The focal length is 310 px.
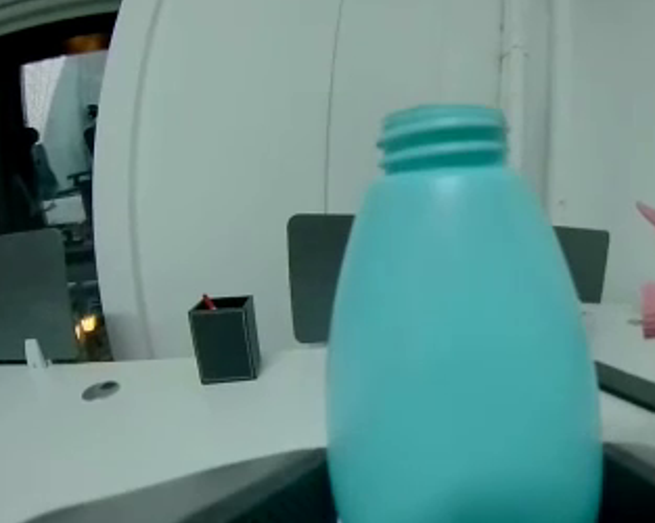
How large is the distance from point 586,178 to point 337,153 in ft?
2.54

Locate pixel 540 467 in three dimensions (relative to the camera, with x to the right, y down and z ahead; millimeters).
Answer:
(35, 38, 40)

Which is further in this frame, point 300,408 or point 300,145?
point 300,145

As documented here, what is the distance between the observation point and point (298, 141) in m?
0.77

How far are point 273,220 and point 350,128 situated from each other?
28.9 cm

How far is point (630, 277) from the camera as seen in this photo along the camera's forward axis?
0.62 meters

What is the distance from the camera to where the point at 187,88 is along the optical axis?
2.337ft

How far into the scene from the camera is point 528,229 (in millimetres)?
51

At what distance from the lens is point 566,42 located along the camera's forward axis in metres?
0.74

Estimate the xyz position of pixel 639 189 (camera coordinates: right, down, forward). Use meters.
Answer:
(0.837, -0.238, 0.587)

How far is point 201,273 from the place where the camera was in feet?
2.54

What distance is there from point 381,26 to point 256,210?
56.8 centimetres

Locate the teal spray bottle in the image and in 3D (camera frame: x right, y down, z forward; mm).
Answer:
(463,375), at (22, 19, 47)

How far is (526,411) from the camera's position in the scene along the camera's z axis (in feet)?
0.14

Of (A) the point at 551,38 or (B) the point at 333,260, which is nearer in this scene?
(B) the point at 333,260

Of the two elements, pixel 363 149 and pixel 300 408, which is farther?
pixel 363 149

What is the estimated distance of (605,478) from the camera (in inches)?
1.76

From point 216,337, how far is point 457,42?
0.94 metres
